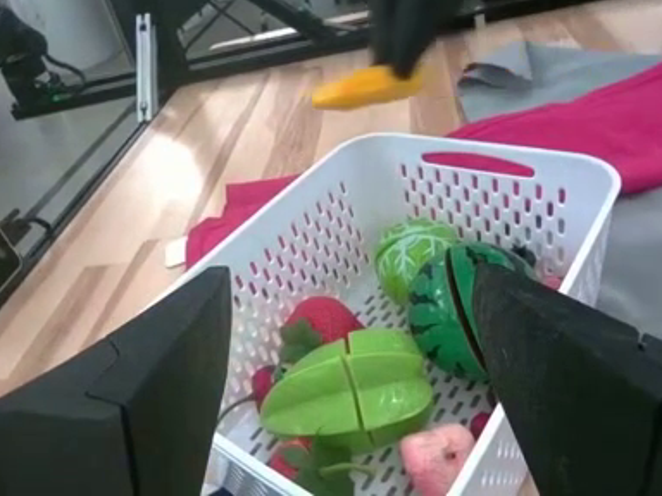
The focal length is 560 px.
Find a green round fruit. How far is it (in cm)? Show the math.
Location: (419, 238)
Edge pixels: (381, 285), (433, 221)
Apparent size = sqrt((433 - 381)^2 + (285 - 221)^2) = 82 px
True size: about 4.3 cm
Depth = focal length * true size / apparent size = 560 * 4.3 / 82 = 29.4 cm
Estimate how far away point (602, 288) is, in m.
0.294
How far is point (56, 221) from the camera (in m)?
0.529
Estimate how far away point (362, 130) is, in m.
0.529
